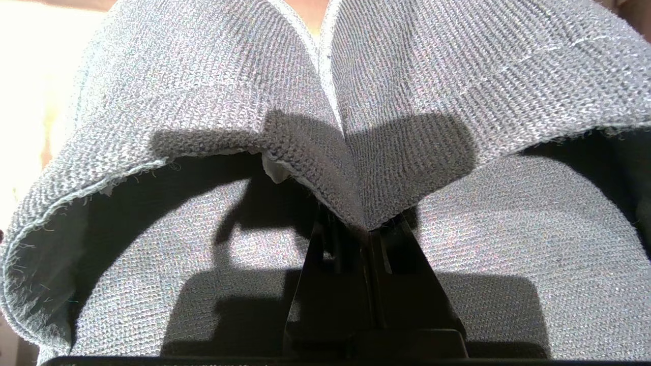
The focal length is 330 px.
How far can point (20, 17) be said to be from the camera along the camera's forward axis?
54.1 centimetres

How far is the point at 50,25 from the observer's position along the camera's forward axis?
0.542 m

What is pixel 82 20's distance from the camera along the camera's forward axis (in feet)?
1.782

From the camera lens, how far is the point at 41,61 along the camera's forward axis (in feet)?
1.781

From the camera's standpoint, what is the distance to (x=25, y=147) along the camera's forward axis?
54.4 cm
